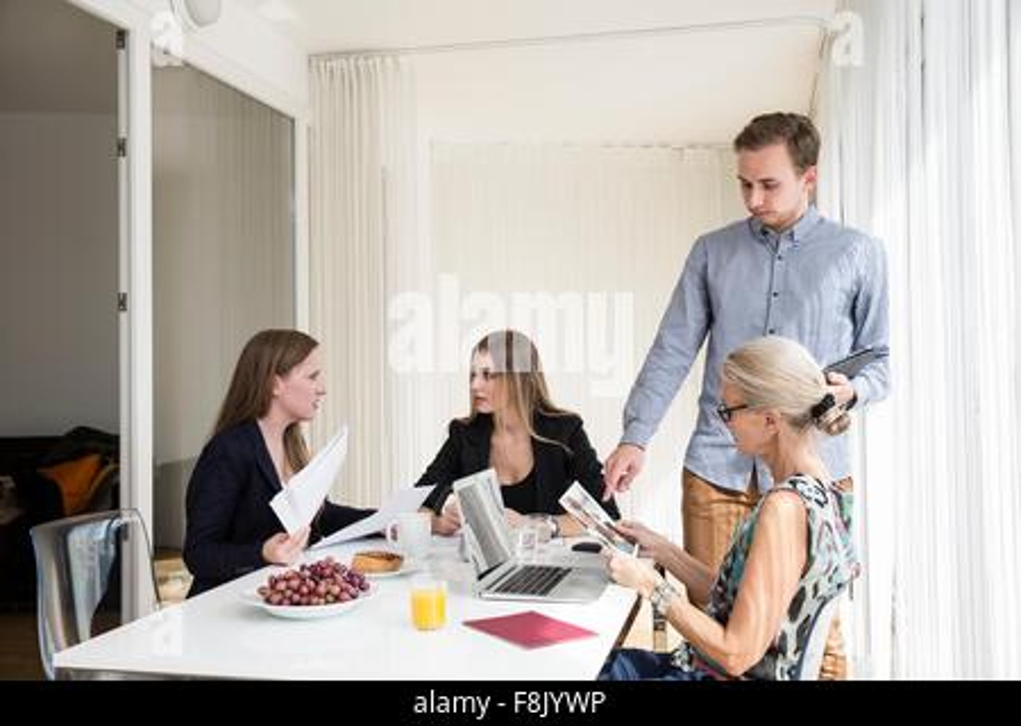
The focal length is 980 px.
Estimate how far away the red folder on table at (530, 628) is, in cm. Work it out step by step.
Opposite edges: (464, 622), (595, 633)
True size ≈ 21.2 cm
Apparent size = √((595 − 464)² + (633 − 622)²) = 131 px
Distance = focal length × true size / apparent size = 980 × 21.2 / 131 = 158.6 cm
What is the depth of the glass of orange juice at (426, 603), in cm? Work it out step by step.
Opposite edges: (428, 576), (428, 631)
True size ≈ 8.9 cm
Apparent size = 631 − 576 = 55 px
Distance = focal length × true size / apparent size = 980 × 8.9 / 55 = 158.6 cm
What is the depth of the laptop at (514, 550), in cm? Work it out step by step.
Opposite edges: (457, 481), (596, 600)
True size ≈ 37.3 cm
Apparent size = √((596 − 457)² + (600 − 481)²) = 183 px
Distance = focal length × true size / apparent size = 980 × 37.3 / 183 = 199.7 cm
